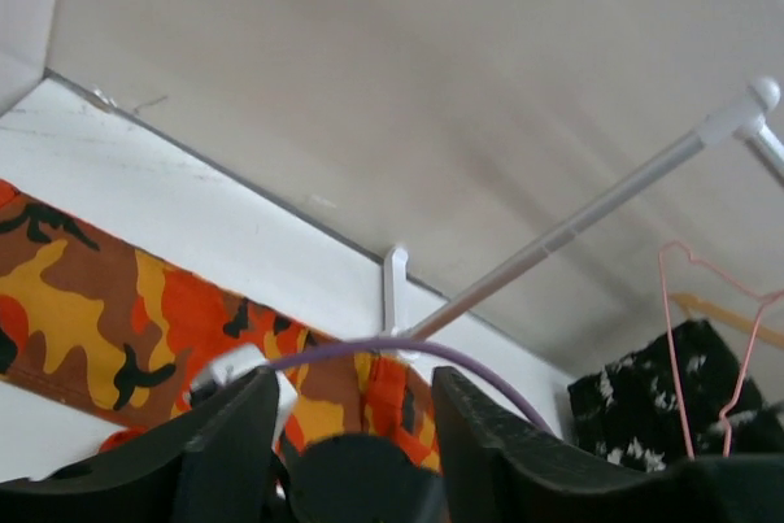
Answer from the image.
To get my fingers lined up with the cloth near (x=70, y=314), which way and how far do I move sideways?
A) 26.9 cm left B) 26.9 cm right
=> A
In the direction the gripper is pointing, how far off is the cloth near (x=70, y=314)?
A) 38.6 cm B) 21.3 cm C) 70.2 cm
=> B
